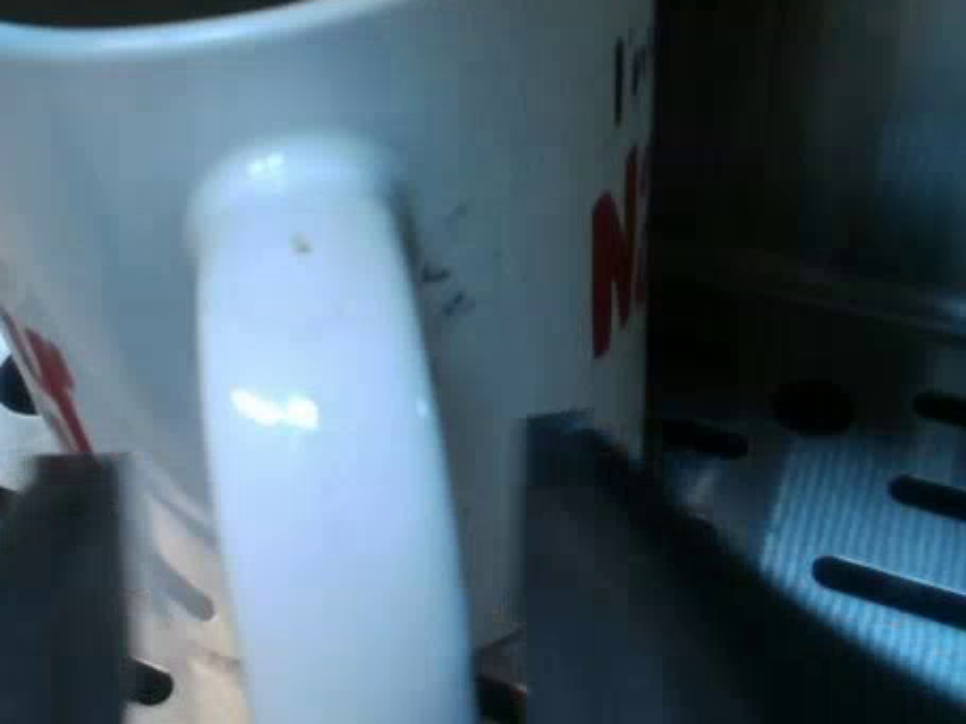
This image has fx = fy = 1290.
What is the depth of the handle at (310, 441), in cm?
8.7
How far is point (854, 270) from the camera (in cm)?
19.6
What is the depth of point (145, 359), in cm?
12.5
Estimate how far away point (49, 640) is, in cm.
9.6
